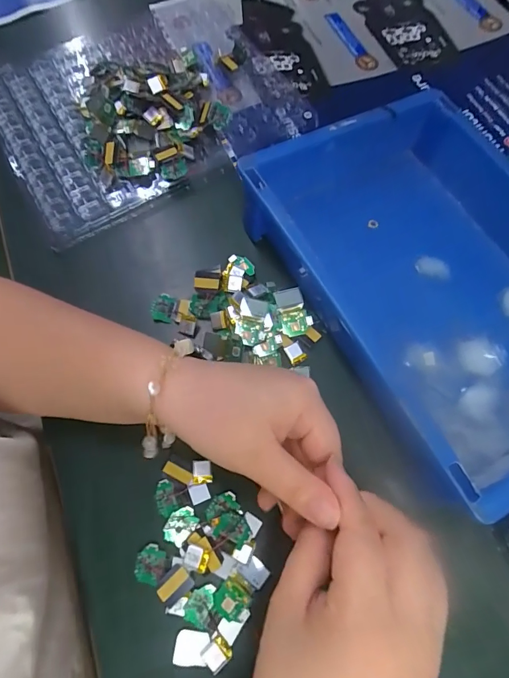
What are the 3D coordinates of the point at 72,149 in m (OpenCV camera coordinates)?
(-0.188, -0.195, 0.417)

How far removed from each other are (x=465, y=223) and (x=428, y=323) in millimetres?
125

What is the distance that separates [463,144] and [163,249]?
0.969 ft

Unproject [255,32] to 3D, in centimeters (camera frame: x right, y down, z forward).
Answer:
(0.1, -37.5, 49.5)

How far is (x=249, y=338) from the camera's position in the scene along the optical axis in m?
0.32

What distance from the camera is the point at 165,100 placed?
40.6cm

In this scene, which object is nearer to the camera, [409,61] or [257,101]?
[257,101]

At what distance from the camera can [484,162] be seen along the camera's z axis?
37.9 centimetres

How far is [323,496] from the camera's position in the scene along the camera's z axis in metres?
0.20

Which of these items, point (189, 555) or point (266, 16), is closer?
point (189, 555)

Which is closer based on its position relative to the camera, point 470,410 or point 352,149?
point 470,410

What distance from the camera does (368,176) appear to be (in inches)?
14.68

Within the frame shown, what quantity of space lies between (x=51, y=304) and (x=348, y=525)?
24.0cm

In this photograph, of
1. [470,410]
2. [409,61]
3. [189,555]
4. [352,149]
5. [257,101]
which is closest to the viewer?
[189,555]

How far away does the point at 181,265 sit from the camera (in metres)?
0.37

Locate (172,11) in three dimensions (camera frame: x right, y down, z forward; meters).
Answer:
(-0.105, -0.421, 0.520)

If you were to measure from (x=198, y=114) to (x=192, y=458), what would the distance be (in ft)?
1.12

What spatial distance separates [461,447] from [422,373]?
0.06 m

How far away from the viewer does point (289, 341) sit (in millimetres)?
330

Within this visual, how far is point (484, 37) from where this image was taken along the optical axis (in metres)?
0.52

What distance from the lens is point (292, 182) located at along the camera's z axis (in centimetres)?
34.7

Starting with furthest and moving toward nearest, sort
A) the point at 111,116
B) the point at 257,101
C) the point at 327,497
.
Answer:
the point at 257,101 → the point at 111,116 → the point at 327,497

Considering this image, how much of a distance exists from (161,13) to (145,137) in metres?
0.26
